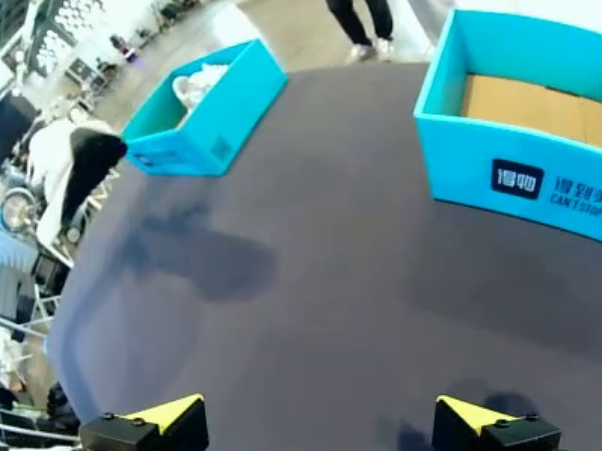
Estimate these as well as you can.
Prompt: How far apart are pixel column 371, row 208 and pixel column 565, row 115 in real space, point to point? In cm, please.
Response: about 35.8 cm

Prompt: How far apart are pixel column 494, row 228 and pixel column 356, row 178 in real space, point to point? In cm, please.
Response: about 20.9 cm

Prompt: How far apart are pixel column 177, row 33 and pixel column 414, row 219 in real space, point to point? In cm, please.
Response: about 717.2 cm

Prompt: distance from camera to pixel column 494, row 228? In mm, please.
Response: about 331 mm

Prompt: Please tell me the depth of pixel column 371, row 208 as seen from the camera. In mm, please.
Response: about 424 mm

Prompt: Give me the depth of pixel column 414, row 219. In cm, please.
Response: about 38.7 cm

